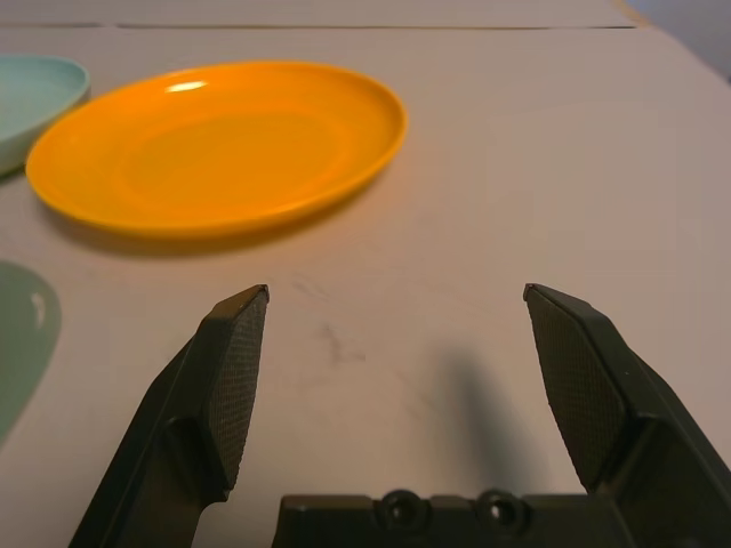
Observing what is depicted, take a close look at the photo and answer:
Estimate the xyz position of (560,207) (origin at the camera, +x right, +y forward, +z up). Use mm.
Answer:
(98, 218, 32)

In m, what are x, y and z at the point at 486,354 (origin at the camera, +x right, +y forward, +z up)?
(0.045, 0.160, -0.029)

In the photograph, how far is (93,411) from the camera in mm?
146

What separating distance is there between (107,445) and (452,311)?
0.413 feet

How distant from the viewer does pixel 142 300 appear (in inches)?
7.22

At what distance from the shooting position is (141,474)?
0.07 meters

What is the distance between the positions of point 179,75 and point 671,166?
0.989 ft

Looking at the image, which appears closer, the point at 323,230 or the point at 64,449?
the point at 64,449

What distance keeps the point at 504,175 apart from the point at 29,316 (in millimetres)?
229

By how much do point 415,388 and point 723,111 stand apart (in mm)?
289

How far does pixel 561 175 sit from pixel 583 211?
0.03 meters

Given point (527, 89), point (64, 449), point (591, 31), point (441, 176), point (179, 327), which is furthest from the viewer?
point (591, 31)

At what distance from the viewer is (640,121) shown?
0.901 feet

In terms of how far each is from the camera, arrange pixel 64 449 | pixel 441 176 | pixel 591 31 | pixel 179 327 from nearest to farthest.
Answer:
pixel 64 449, pixel 179 327, pixel 441 176, pixel 591 31

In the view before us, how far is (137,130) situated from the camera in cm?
27.3

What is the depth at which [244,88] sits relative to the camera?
302mm

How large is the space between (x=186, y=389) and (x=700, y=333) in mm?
176

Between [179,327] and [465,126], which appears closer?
[179,327]

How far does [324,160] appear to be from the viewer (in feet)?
0.82

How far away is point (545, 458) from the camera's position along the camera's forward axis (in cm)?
13.1

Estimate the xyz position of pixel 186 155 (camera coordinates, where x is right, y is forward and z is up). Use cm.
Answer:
(-10.0, 25.8, 6.8)

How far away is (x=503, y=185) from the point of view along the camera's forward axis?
0.23m

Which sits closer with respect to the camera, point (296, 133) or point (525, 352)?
point (525, 352)
